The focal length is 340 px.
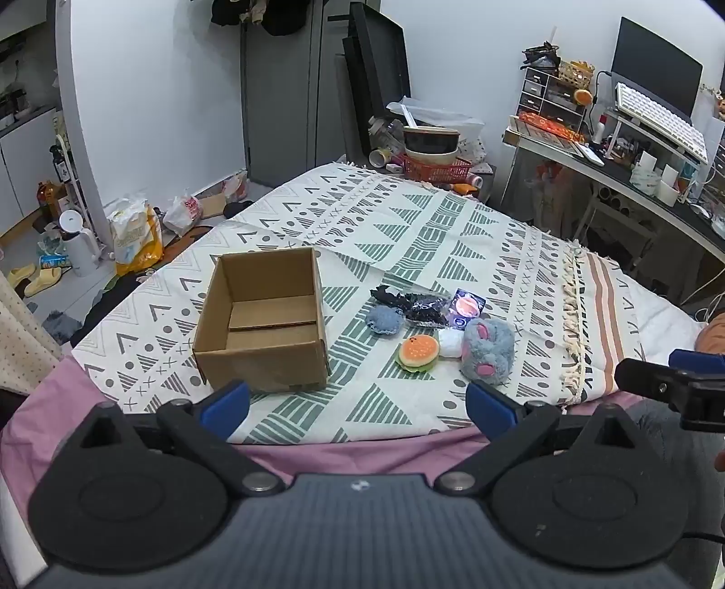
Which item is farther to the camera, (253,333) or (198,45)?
(198,45)

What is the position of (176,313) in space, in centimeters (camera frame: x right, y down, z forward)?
(-31.0, 1.8, 51.3)

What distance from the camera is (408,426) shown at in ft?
1.257

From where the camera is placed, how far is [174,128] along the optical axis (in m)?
1.233

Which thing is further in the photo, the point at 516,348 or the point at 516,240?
the point at 516,240

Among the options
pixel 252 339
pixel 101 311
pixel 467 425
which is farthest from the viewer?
pixel 101 311

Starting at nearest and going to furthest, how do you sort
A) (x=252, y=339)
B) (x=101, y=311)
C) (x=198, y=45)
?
(x=252, y=339), (x=101, y=311), (x=198, y=45)

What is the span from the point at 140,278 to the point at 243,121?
105.2 centimetres

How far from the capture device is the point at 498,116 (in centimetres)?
101.5

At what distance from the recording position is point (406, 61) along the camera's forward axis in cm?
102.9

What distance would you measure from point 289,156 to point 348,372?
1.485 metres

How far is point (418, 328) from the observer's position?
1.671 feet

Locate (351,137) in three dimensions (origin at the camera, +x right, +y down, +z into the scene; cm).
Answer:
(-2.3, -51.6, 96.7)

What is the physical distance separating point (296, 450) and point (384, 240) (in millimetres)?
453

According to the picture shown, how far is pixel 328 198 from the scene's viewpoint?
782 millimetres

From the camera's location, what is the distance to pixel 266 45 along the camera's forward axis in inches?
49.01

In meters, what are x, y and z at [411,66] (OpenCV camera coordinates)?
(0.201, -0.900, 1.053)

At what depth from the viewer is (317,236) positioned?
684 mm

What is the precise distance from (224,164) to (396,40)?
1.112 metres

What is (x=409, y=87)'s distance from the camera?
109.2 centimetres

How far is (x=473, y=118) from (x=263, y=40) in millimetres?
1133

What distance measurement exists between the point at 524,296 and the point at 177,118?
1.549m

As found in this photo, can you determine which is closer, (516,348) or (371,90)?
(516,348)
